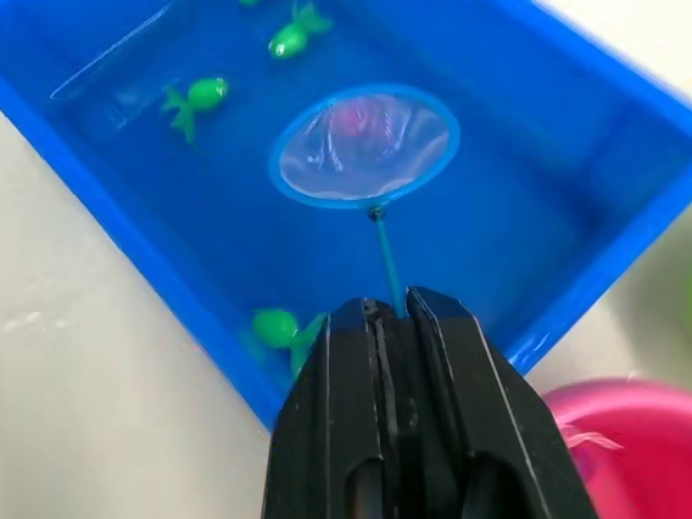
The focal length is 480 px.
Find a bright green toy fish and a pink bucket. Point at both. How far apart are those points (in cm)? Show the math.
Bright green toy fish: pixel (207, 94), depth ≈ 27.2 cm
Pink bucket: pixel (649, 508), depth ≈ 19.8 cm
Offset across the image ≈ 29.1 cm
Depth offset = 27.2 - 19.8 = 7.4 cm
Straight-line distance = √(offset across the image² + depth offset²) = √(29.1² + 7.4²) = 30.0 cm
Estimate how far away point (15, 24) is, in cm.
24.3
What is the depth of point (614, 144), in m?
0.215
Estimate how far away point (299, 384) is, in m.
0.066
